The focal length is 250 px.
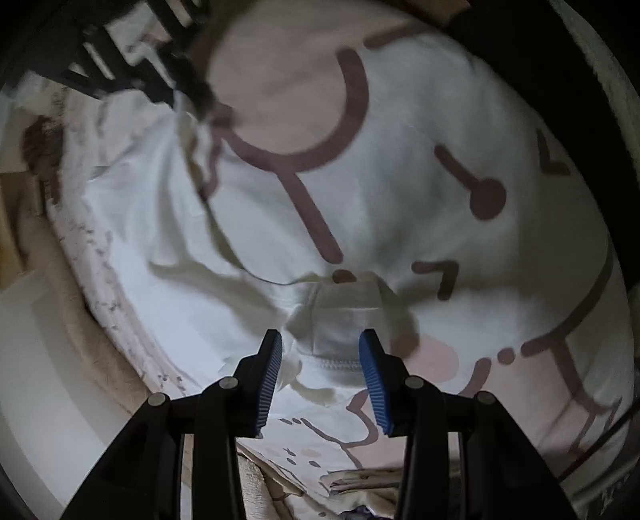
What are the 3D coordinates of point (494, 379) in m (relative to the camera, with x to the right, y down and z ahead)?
(0.127, 0.076, 0.130)

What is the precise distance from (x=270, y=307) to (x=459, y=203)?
0.157 metres

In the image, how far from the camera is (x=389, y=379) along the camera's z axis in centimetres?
8.1

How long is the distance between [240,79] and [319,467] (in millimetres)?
532

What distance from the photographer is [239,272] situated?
7.79 inches

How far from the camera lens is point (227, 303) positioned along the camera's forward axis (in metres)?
0.223

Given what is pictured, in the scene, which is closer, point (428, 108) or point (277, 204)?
point (428, 108)

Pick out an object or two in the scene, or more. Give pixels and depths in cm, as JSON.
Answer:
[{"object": "white garment", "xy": [224, 223], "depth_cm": 18.1}]

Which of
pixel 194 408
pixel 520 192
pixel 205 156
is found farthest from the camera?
pixel 205 156

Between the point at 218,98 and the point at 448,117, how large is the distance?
0.151m

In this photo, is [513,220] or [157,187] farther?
[157,187]

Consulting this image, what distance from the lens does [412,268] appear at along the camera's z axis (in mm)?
132

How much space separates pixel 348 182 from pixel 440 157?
5.2 cm

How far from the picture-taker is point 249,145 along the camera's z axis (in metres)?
0.142

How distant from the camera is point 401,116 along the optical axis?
0.100 meters

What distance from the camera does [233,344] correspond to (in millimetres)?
254

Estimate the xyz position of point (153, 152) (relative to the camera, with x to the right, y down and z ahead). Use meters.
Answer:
(-0.163, -0.120, 0.182)

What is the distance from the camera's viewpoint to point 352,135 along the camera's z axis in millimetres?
115
